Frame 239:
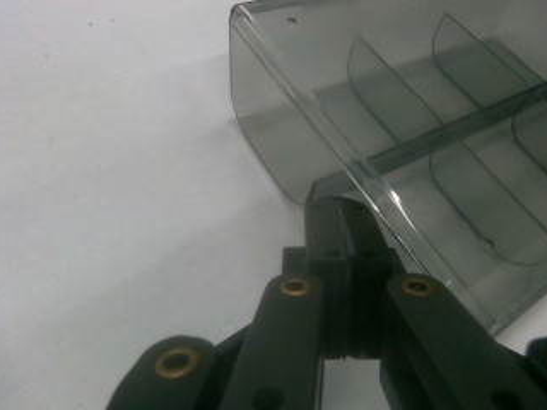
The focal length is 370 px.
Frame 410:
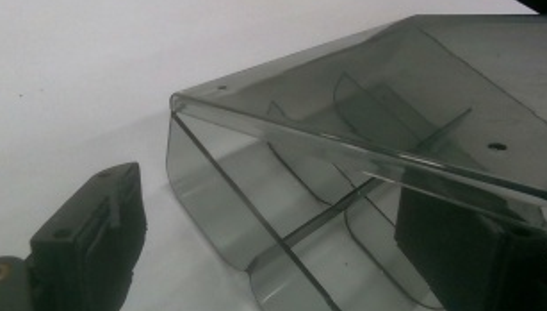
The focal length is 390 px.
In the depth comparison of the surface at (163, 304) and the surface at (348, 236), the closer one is the surface at (163, 304).
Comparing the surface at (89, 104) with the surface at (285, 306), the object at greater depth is the surface at (89, 104).
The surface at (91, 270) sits 0.065 meters from the camera.
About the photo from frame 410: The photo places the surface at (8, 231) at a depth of 0.137 meters.
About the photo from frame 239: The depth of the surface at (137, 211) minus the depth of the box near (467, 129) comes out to -0.021 meters.
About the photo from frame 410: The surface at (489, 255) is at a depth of 0.075 meters.
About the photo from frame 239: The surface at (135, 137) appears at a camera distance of 0.149 meters.
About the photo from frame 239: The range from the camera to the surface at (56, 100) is 0.154 meters.
